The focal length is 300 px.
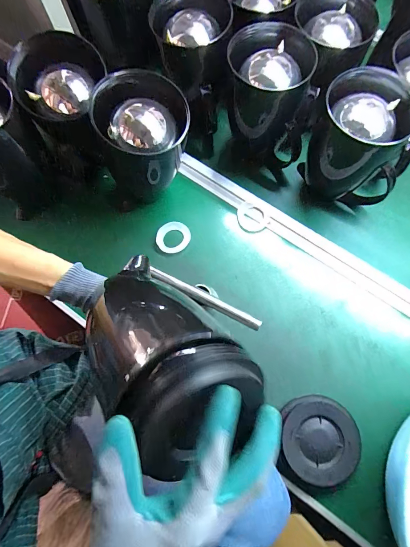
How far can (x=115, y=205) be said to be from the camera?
0.600 metres

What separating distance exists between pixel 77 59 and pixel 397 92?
18.63 inches

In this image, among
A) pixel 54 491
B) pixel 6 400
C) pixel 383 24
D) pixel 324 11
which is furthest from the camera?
pixel 383 24

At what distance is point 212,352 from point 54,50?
51.1cm

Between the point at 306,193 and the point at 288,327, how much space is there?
0.866 feet

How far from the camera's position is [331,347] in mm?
485

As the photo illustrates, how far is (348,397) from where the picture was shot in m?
0.453

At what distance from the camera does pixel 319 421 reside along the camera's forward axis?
434 mm

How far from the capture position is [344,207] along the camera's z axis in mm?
565

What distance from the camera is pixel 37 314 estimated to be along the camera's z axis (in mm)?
581

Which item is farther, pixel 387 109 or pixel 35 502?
pixel 387 109

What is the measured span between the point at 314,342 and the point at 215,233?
10.22 inches

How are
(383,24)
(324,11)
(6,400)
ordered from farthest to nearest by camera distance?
(383,24)
(324,11)
(6,400)

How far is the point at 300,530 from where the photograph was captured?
407 millimetres

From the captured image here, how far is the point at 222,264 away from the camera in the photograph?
54.2cm

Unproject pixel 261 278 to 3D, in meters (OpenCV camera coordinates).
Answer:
(0.101, 0.010, 0.525)

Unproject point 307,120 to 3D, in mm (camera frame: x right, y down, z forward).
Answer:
(180, -265, 530)

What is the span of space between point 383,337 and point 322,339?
0.339 feet

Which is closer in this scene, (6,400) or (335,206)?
(6,400)

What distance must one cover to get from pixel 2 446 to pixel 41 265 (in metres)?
0.205

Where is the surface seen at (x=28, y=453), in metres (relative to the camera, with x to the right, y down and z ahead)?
(-0.211, 0.217, 0.365)

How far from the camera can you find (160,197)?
1.910 ft

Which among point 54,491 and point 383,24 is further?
point 383,24
